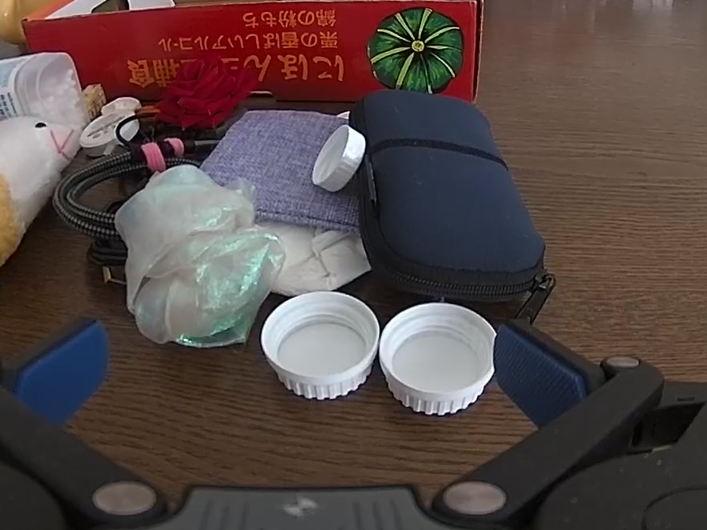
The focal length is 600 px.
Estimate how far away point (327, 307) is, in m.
0.218
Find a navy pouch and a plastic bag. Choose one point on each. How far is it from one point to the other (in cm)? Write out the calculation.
Navy pouch: pixel (445, 225), depth ≈ 21.2 cm
Plastic bag: pixel (201, 268), depth ≈ 20.3 cm
Difference across the image ≈ 8.8 cm
Depth difference = 21.2 - 20.3 = 0.9 cm
Straight-line distance = √(difference across the image² + depth difference²) = √(8.8² + 0.9²) = 8.8 cm
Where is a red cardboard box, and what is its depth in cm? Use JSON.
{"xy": [330, 18], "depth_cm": 35.2}
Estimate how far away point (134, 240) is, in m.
0.212
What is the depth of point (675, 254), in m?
0.237
